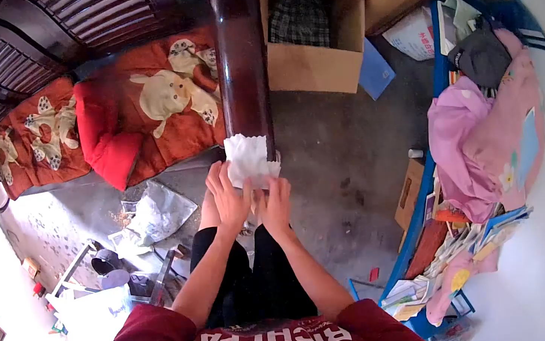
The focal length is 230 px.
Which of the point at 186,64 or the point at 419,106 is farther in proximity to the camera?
the point at 419,106

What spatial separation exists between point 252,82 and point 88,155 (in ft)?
1.907

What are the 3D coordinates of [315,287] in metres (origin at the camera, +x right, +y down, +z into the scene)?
(0.097, 0.252, 0.443)

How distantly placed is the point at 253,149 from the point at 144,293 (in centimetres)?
133.6

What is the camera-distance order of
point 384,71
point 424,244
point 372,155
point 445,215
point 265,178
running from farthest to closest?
point 372,155, point 384,71, point 424,244, point 445,215, point 265,178

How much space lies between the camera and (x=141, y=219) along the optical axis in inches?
41.62

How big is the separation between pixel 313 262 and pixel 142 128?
24.98 inches

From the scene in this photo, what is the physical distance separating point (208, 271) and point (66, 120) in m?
0.768

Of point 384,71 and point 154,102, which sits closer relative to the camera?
point 154,102

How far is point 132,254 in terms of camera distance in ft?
4.008

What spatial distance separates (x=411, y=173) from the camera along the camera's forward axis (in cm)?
119.4

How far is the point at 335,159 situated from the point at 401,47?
692 mm

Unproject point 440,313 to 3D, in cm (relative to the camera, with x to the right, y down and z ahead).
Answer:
(87.2, 71.1, 75.0)

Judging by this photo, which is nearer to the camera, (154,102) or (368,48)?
(154,102)

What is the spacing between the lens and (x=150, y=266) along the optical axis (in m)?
1.310

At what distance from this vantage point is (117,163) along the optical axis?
63.7cm

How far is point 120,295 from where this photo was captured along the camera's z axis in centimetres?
78.9

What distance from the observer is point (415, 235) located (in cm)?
83.9

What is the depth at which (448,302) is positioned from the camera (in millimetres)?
732

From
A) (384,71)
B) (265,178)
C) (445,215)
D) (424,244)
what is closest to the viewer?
(265,178)

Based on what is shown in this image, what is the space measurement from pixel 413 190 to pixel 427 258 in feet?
1.534

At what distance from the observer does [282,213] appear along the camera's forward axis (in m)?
0.542

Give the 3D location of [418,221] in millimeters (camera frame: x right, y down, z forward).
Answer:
(618, 208, 809)
